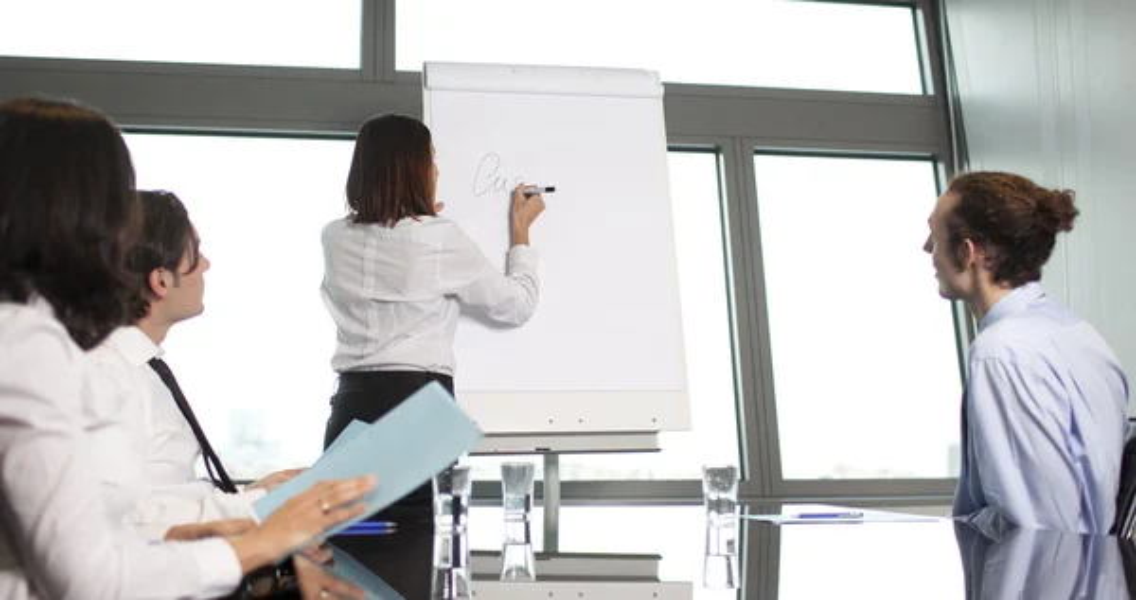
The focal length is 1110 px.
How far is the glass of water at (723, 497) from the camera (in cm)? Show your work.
Opposite edges: (720, 465), (720, 523)
Real span ≈ 8.2 cm
Apparent span = 523 − 465 = 58 px
Depth = focal length × real span ÷ apparent span = 1110 × 8.2 ÷ 58 = 156.9 cm
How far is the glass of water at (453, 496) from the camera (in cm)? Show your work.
Opposite edges: (454, 465), (454, 528)
Real span ≈ 8.1 cm
Apparent span = 528 − 465 = 63 px
Depth = focal length × real span ÷ apparent span = 1110 × 8.1 ÷ 63 = 142.7 cm
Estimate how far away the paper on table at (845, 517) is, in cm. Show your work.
Opposite edges: (743, 518), (941, 516)
Real span ≈ 37.1 cm
Apparent span = √((941 − 743)² + (518 − 516)²) = 198 px
Depth = focal length × real span ÷ apparent span = 1110 × 37.1 ÷ 198 = 208.0 cm
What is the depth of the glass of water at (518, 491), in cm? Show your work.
Opposite edges: (517, 462), (517, 522)
Real span ≈ 8.2 cm
Apparent span = 522 − 462 = 60 px
Depth = focal length × real span ÷ apparent span = 1110 × 8.2 ÷ 60 = 151.7 cm
